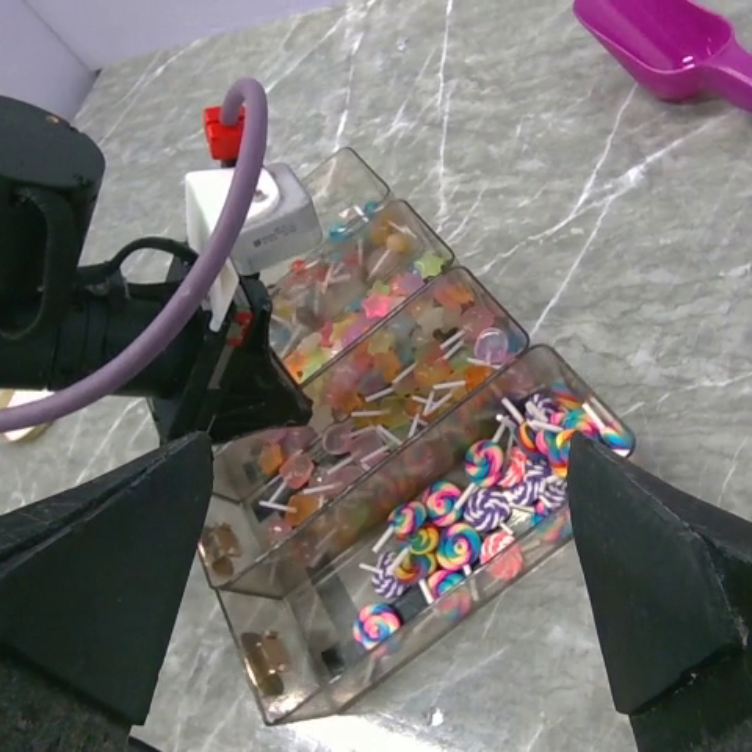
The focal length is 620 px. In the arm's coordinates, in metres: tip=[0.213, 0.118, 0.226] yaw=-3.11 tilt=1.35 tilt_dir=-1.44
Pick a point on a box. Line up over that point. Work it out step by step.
Box: at (304, 618)
Going straight down, the gripper lands at: (576, 573)
Gap right in the image: about -0.167 m
Gap up in the image: about -0.018 m
Image right, in the arm's axes = (cos(yaw), sin(yaw)) = (cos(-3.11), sin(-3.11)) = (-1.000, -0.032)
Image up, in the arm's axes = (-sin(yaw), cos(yaw)) = (0.032, -1.000)
Move = gap right * image right + gap up * image up = -0.167 * (-1.000, -0.032) + (-0.018) * (0.032, -1.000) = (0.166, 0.023) m
Target = tip + move = (0.213, 0.118) + (0.166, 0.023) = (0.379, 0.141) m
Length of the move = sqrt(0.166^2 + 0.023^2) = 0.168 m
Lined up before moving (within 0.02 m)? 0.168 >= 0.02, so no
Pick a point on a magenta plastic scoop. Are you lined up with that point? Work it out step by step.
Magenta plastic scoop: at (680, 50)
Going straight down, the gripper lands at: (576, 573)
Gap right in the image: about 0.115 m
Gap up in the image: about 0.335 m
Image right, in the arm's axes = (cos(yaw), sin(yaw)) = (cos(-3.11), sin(-3.11)) = (-1.000, -0.032)
Image up, in the arm's axes = (-sin(yaw), cos(yaw)) = (0.032, -1.000)
Move = gap right * image right + gap up * image up = 0.115 * (-1.000, -0.032) + 0.335 * (0.032, -1.000) = (-0.104, -0.339) m
Target = tip + move = (0.213, 0.118) + (-0.104, -0.339) = (0.109, -0.221) m
Length of the move = sqrt((-0.104)^2 + (-0.339)^2) = 0.355 m
Lined up (within 0.02 m)? 0.355 >= 0.02, so no
